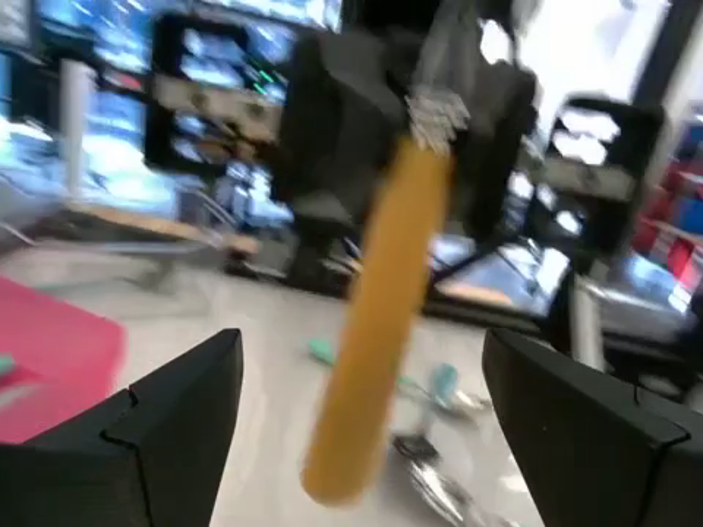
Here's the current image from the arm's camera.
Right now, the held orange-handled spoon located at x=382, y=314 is 10 millimetres from the gripper tips.
